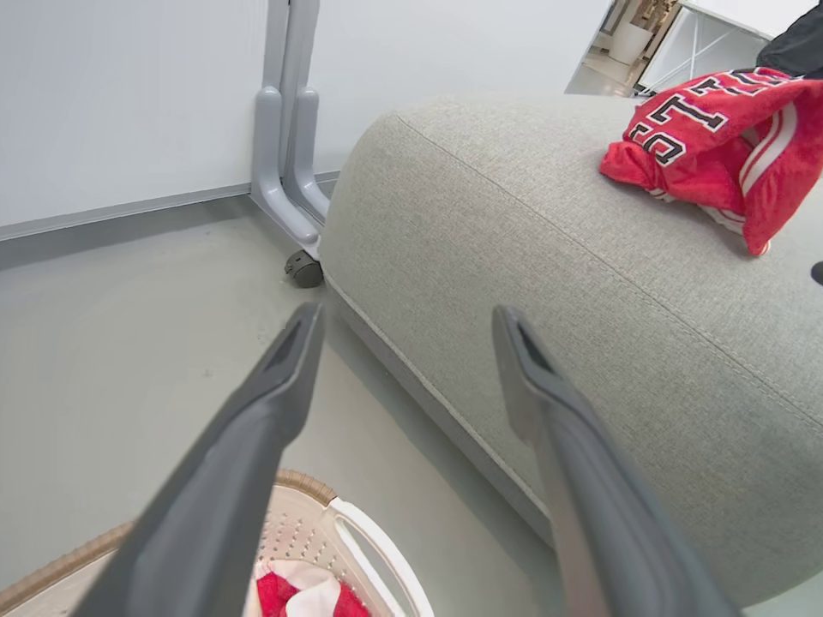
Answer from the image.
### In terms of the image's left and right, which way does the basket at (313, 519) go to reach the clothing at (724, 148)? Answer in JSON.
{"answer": "right"}

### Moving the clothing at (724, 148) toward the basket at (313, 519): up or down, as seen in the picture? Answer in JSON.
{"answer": "down"}

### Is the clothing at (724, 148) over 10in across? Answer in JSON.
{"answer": false}

